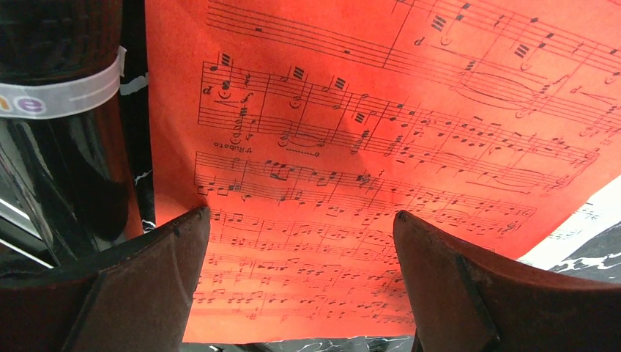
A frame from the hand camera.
* **the red music sheet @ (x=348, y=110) offset from fingertips along pointing direction:** 1.4 cm
* **lateral correction for the red music sheet:** right: 1.9 cm
